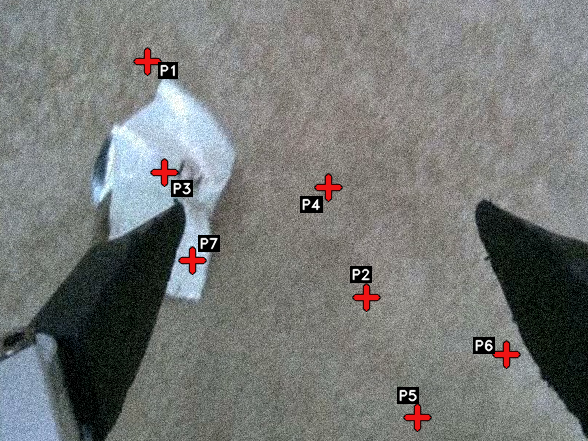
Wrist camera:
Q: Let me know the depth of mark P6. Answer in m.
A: 0.191 meters
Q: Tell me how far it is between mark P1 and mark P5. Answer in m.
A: 0.208 meters
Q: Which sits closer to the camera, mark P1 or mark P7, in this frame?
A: mark P7
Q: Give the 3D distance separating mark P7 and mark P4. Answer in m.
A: 0.082 meters
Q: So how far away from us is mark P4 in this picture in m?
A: 0.204 meters
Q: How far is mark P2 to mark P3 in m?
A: 0.110 meters
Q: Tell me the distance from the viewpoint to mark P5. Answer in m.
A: 0.175 meters
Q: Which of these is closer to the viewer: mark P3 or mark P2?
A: mark P3
